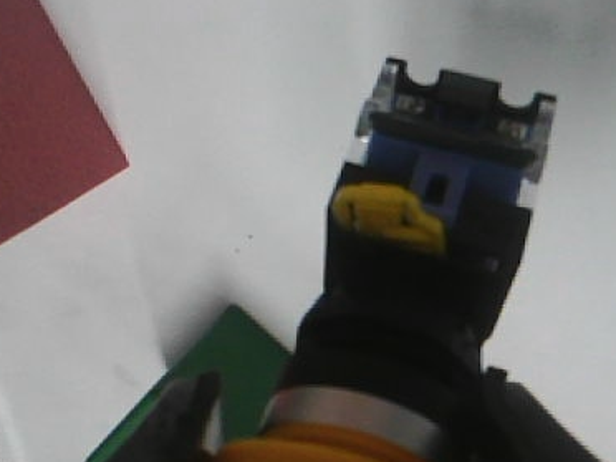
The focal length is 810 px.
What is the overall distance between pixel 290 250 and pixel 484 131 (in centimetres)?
12.5

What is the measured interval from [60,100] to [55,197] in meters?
0.029

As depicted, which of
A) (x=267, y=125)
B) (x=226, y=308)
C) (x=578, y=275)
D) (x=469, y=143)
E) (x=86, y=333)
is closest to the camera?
(x=469, y=143)

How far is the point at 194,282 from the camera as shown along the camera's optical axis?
263 millimetres

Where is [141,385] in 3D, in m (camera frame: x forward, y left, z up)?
(0.297, 0.060, -0.056)

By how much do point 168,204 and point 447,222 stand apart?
155mm

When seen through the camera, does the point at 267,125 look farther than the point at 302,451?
Yes

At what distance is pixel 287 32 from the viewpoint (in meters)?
0.212

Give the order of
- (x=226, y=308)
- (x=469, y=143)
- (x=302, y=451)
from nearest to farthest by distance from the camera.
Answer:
(x=302, y=451) → (x=469, y=143) → (x=226, y=308)

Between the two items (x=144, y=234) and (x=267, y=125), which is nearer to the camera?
(x=267, y=125)

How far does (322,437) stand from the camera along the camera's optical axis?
0.101 metres

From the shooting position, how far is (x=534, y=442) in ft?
0.316

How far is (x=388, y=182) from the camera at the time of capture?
0.117 meters

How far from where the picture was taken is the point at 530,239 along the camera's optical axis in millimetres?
206

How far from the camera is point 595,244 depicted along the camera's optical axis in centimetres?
19.9

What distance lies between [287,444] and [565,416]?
150 mm

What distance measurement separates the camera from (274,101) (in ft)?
0.730

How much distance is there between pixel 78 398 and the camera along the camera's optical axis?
0.318 meters

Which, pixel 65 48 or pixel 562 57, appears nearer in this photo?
pixel 562 57

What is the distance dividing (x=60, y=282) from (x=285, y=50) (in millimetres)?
130

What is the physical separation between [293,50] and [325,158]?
30 millimetres

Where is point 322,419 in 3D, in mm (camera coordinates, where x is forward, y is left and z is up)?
(102, -2, -24)

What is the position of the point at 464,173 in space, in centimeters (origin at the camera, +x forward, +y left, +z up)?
(11.6, -2.3, 0.8)
